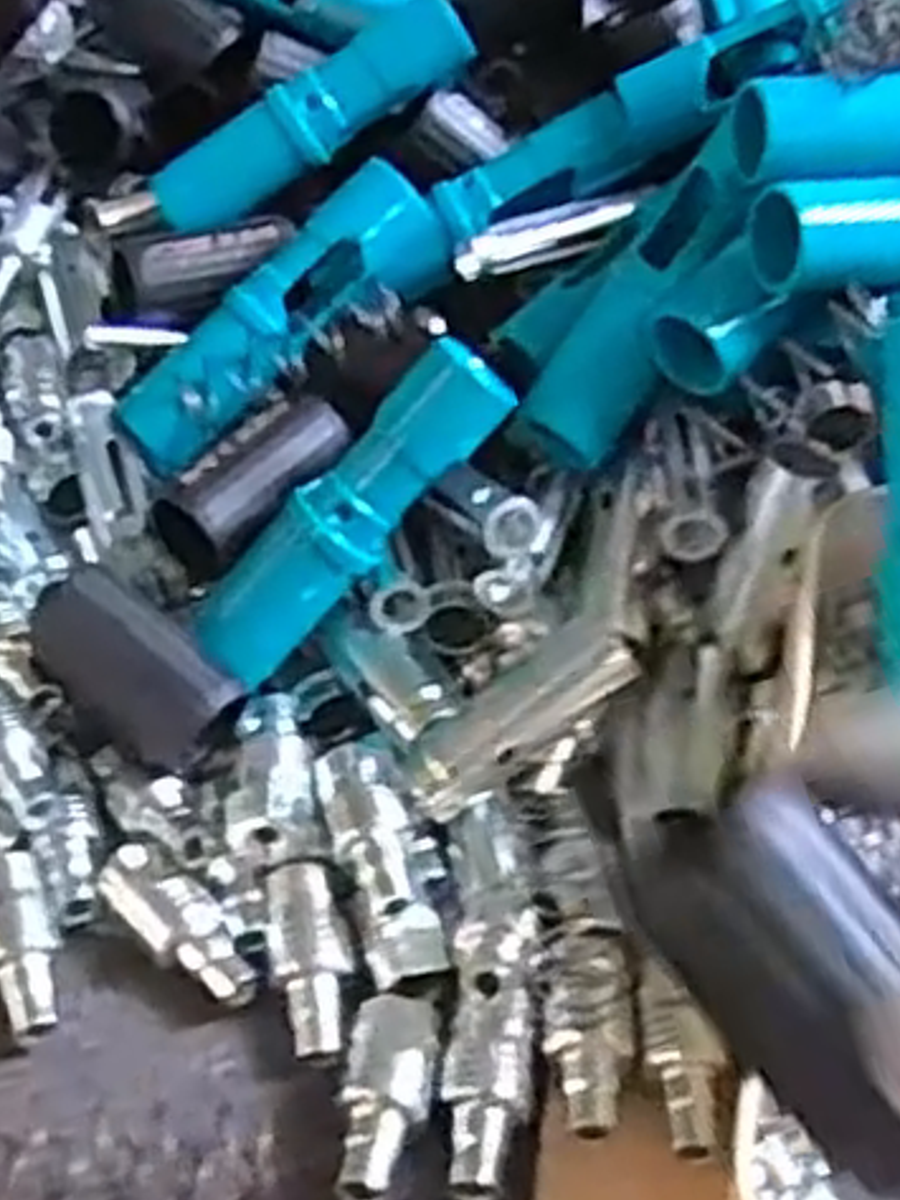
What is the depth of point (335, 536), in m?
0.46
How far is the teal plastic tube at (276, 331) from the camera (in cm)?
52.6
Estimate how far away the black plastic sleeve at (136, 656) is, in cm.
46.4
